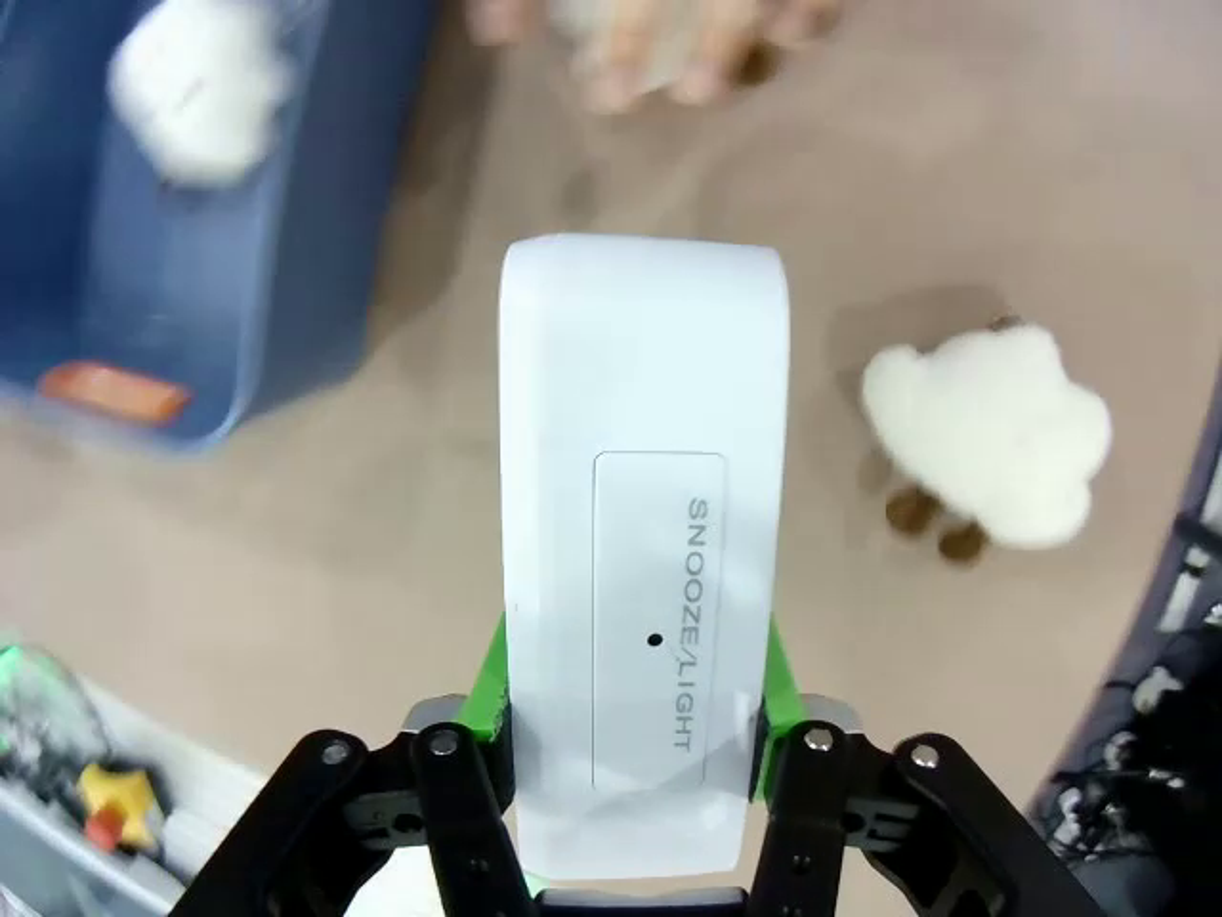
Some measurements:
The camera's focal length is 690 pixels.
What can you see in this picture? A gripper with green pads is holding a white device over a brown surface, with fluffy white objects, a blue bin and part of a hand also in view.
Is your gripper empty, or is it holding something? Holding something
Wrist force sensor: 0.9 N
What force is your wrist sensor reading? 0.9 N
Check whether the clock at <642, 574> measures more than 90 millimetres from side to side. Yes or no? no
